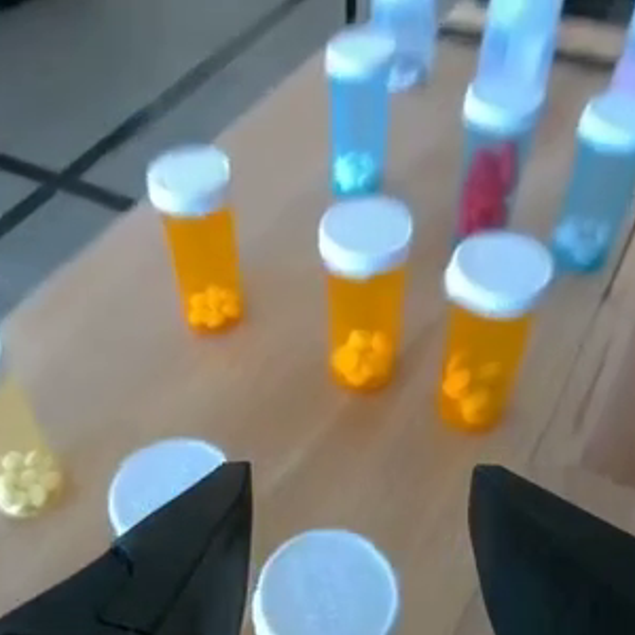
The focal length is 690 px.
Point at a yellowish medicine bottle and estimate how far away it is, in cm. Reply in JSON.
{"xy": [498, 276], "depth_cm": 18.4}
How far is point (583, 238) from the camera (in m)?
0.27
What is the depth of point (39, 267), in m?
1.74
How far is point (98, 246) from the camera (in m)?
0.29
